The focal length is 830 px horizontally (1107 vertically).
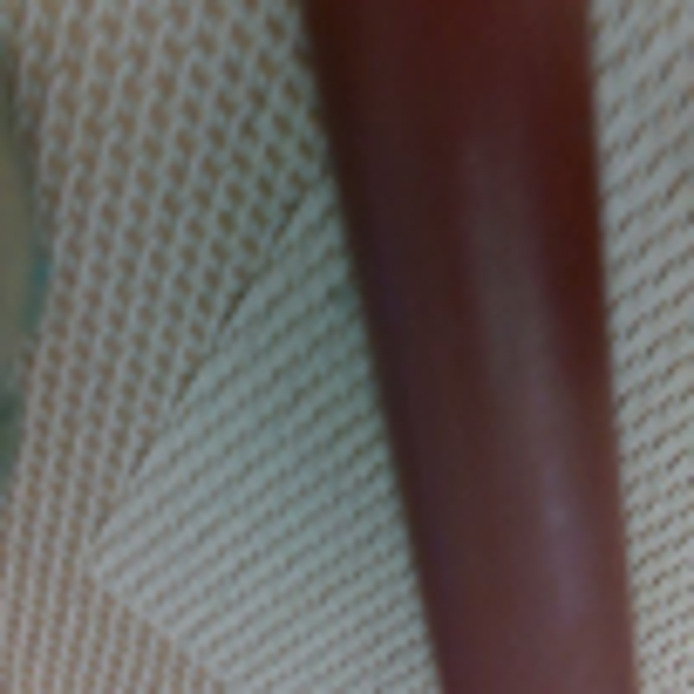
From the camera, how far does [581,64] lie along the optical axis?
7.2 cm

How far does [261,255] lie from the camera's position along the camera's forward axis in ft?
0.271

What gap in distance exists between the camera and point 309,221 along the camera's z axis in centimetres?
8.1

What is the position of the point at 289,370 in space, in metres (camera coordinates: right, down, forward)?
(-0.006, 0.002, 0.089)

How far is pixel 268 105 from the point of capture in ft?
0.251

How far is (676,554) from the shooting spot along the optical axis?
0.104 metres

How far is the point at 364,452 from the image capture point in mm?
94

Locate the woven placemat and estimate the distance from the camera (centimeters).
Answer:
(227, 547), 9.8 centimeters

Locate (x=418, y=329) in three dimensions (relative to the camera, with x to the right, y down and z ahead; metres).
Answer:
(0.007, -0.001, 0.080)

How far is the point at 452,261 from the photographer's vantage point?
0.076m

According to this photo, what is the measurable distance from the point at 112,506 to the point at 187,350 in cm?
1.8

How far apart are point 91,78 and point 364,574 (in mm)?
54

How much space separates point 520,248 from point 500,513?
24mm

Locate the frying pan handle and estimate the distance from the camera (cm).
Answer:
(466,343), 8.0 cm

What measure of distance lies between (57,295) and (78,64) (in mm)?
18

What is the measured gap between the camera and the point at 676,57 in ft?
0.253
